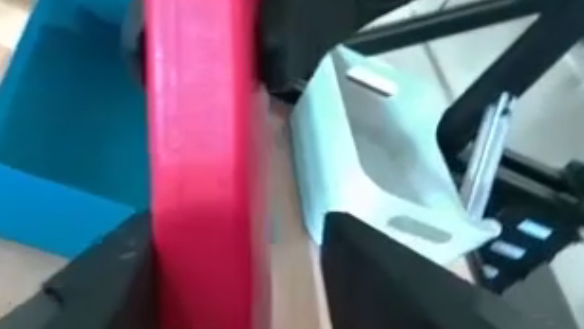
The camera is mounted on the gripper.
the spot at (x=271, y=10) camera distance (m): 0.104
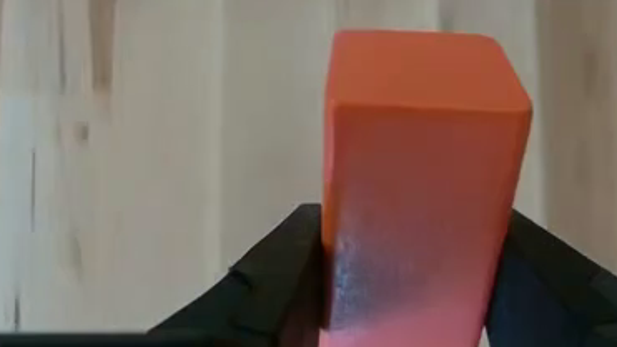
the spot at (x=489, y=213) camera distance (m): 0.080
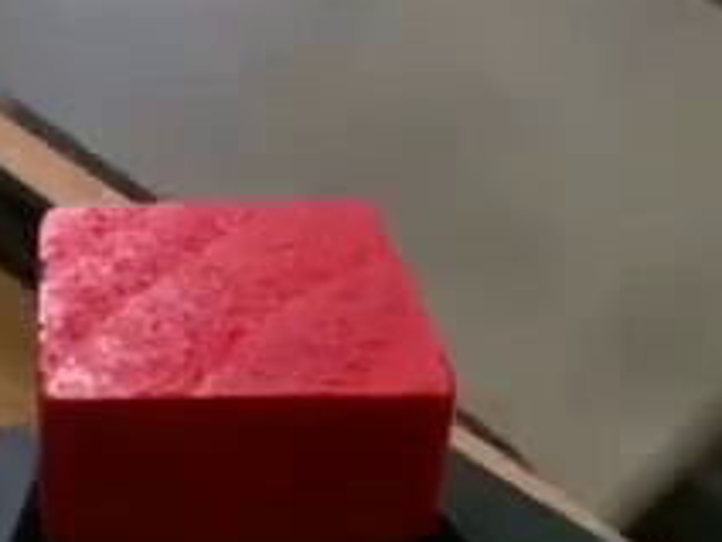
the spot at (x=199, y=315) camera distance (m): 0.085
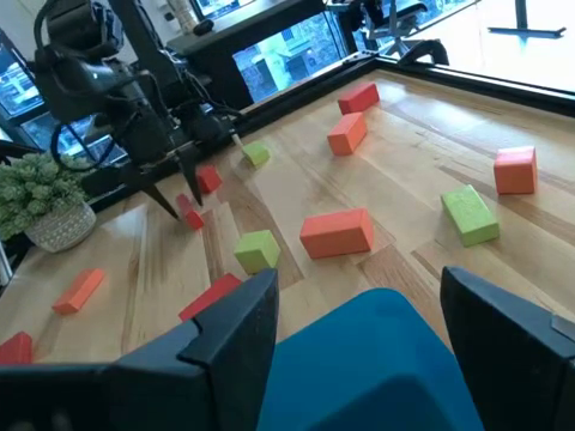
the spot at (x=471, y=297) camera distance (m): 0.083
